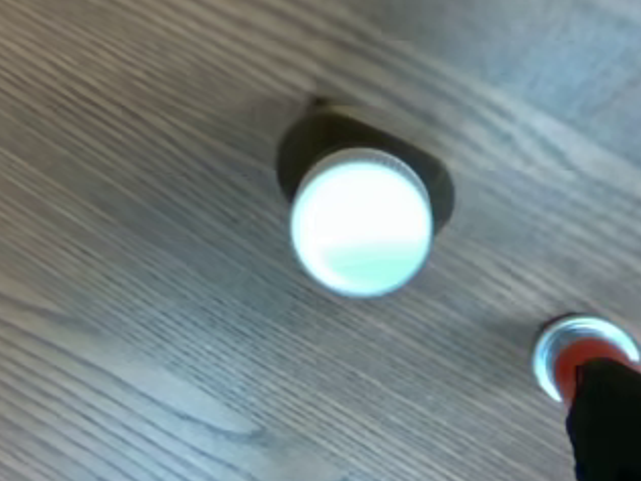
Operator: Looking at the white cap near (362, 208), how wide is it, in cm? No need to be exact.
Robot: Approx. 3 cm.
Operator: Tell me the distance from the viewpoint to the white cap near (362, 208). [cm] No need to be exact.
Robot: Approx. 14 cm.
